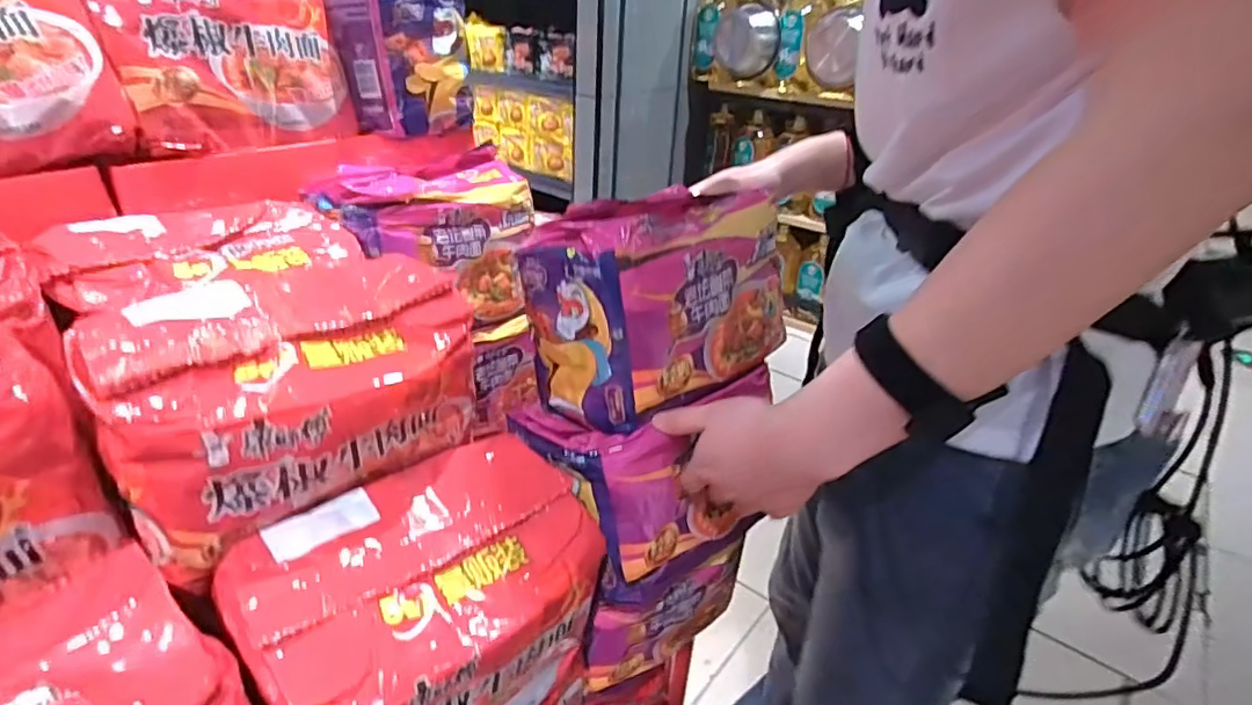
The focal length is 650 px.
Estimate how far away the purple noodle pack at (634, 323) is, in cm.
50.8
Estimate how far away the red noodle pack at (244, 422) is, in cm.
39.6
